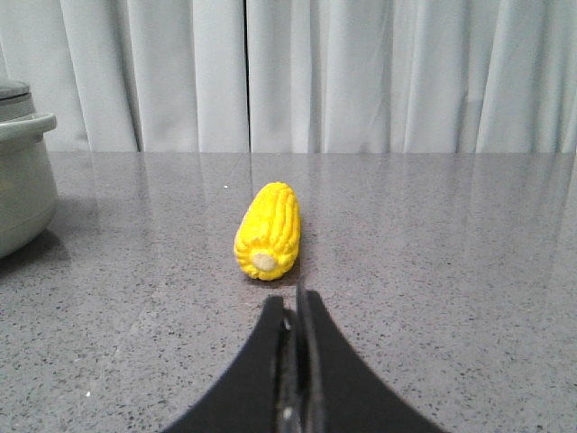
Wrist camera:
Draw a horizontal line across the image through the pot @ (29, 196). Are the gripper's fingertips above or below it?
Below.

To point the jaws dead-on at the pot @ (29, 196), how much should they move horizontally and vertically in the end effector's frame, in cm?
22.4 centimetres to the left / 5.5 centimetres down.

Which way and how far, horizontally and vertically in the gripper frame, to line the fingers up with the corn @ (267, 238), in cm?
1.9 centimetres to the left / 7.1 centimetres down.

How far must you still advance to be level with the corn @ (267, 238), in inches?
8.2 inches.

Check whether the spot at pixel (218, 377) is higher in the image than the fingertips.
No.

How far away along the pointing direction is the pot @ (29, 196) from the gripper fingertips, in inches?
10.3 inches.

